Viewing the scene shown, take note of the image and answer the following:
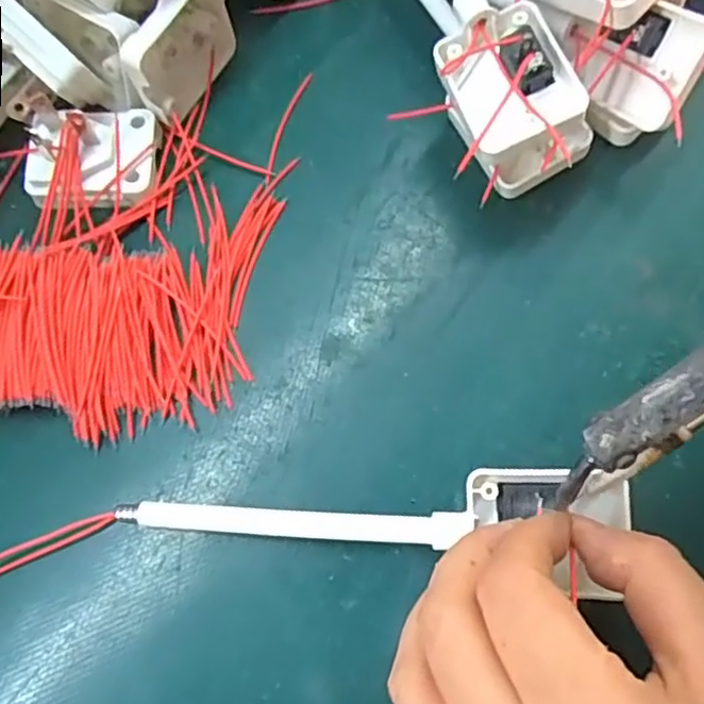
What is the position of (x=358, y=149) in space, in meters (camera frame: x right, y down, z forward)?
(0.003, -0.080, 0.269)

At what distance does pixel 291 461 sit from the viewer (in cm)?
22.6

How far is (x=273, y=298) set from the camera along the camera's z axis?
24.8 cm

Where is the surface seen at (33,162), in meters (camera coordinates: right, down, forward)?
(-0.118, -0.070, 0.252)

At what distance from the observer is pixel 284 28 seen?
11.31 inches

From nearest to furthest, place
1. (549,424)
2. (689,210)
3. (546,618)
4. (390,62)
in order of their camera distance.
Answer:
(546,618)
(549,424)
(689,210)
(390,62)

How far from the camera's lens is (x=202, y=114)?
273 millimetres

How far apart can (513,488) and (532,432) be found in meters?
0.03

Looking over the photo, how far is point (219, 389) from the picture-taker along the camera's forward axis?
0.23 metres

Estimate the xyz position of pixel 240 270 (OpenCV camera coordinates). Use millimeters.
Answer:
(-41, -30, 250)

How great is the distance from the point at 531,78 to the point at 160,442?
17.4 centimetres

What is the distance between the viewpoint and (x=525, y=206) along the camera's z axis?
0.26m

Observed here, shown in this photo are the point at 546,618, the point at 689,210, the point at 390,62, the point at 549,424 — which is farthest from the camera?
the point at 390,62

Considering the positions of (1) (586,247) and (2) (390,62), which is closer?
(1) (586,247)

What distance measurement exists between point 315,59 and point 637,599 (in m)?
0.23

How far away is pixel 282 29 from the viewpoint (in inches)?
11.32

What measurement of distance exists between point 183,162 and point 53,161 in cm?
4.6

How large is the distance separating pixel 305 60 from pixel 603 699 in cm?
25.0

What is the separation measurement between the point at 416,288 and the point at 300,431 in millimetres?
67

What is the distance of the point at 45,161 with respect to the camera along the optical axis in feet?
0.82

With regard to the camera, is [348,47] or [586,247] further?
[348,47]

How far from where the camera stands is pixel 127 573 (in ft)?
0.71

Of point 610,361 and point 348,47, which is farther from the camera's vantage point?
point 348,47
